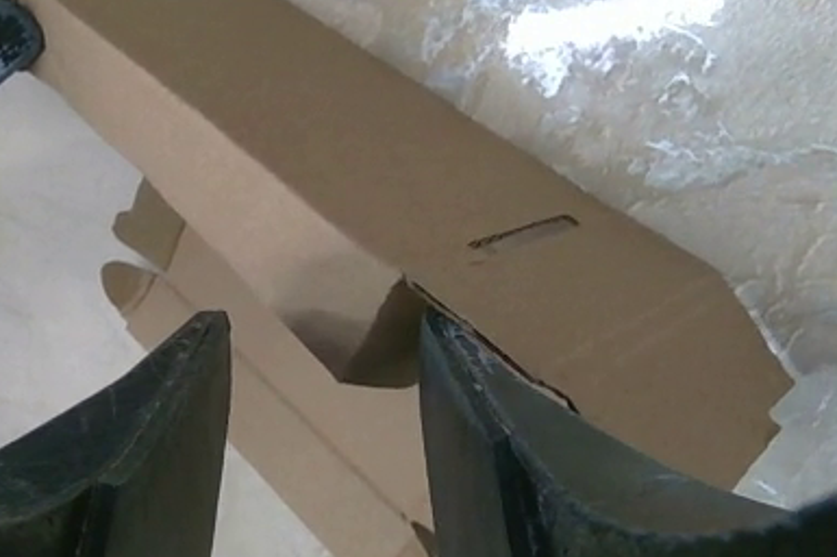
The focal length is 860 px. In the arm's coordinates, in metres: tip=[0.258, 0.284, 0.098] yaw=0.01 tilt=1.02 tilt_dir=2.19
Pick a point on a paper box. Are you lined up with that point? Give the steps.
Paper box: at (338, 444)
Where the gripper would land if it went straight down: (320, 331)
Gap right in the picture ≈ -0.074 m (as if seen from straight overhead; perspective puts the point's pixel right of the landing spot)
Gap up in the picture ≈ -0.061 m
Picture right, in the arm's axes = (cos(yaw), sin(yaw)) = (cos(0.01), sin(0.01)) = (1.000, 0.010)
Picture up, in the arm's axes = (-sin(yaw), cos(yaw)) = (-0.010, 1.000)
Move = gap right × picture right + gap up × picture up = -0.074 × (1.000, 0.010) + (-0.061) × (-0.010, 1.000) = (-0.073, -0.062) m
Goal = tip + move = (0.258, 0.284) + (-0.073, -0.062) = (0.185, 0.222) m
Distance to move = √((-0.073)² + (-0.062)²) = 0.096 m
Lined up (within 0.02 m)? 0.096 ≥ 0.02, so no
